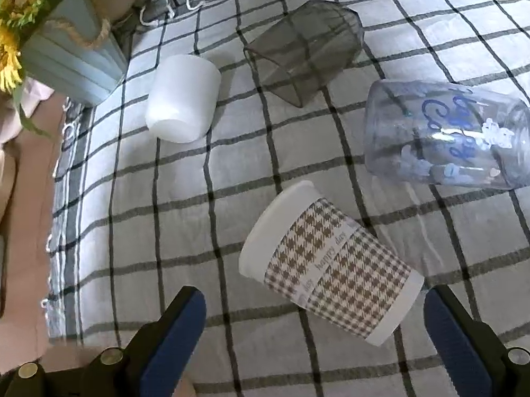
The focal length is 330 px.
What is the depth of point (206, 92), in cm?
26.9
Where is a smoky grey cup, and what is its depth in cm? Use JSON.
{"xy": [303, 49], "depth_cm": 24.0}
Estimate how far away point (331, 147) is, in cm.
26.1
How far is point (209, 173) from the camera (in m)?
0.280
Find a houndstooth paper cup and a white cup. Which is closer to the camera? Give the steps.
Houndstooth paper cup: at (330, 261), depth: about 16.8 cm
White cup: at (182, 98), depth: about 25.3 cm
Compare the depths: 16.8 < 25.3
Closer to the camera: houndstooth paper cup
